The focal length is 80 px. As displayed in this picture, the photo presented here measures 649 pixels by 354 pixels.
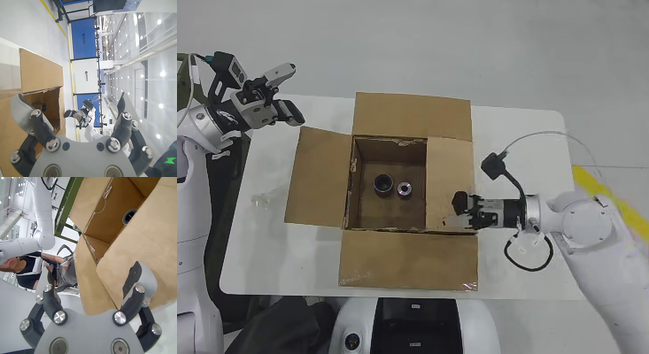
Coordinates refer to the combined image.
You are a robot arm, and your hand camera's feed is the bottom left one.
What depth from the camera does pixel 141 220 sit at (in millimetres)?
110

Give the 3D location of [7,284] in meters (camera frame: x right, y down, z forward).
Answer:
(-0.303, 0.070, 0.295)

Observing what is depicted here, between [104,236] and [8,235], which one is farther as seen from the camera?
[8,235]

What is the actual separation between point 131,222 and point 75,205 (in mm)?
285

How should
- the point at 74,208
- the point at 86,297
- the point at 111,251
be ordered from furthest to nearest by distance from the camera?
the point at 74,208 → the point at 86,297 → the point at 111,251

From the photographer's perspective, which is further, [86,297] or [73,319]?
[86,297]

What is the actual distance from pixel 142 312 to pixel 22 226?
21.959 ft

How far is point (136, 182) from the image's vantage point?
0.649ft

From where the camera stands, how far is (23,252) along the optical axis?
40.9 centimetres

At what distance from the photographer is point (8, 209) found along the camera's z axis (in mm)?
4365

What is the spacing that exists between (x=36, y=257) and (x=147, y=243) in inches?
36.28

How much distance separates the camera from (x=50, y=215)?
384 mm

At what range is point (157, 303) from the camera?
95 mm

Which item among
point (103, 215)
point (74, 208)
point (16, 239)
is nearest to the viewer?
point (103, 215)

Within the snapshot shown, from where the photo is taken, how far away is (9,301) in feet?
0.854

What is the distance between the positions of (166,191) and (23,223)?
6.715m

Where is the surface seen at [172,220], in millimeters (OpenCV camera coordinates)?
(103, -55, 81)

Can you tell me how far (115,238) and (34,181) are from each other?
1.344ft

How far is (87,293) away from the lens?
0.227 m

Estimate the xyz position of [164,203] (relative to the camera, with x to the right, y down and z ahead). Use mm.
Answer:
(101, -83, 86)

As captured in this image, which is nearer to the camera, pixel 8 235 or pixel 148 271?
pixel 148 271

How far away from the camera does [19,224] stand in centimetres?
464.0

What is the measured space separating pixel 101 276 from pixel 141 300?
118mm
